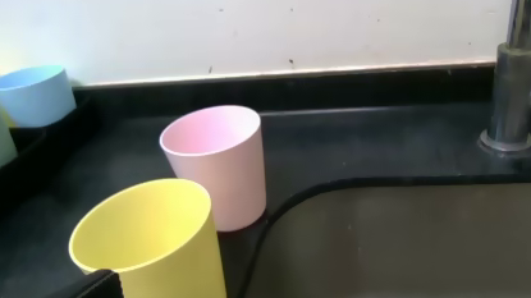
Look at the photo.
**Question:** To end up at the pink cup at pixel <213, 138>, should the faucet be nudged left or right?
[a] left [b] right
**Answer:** [a] left

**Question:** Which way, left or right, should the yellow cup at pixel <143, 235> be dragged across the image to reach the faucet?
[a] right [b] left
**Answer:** [a] right

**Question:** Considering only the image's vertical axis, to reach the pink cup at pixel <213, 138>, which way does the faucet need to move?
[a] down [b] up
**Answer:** [a] down

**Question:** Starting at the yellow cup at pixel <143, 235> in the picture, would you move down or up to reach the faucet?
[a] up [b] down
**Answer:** [a] up

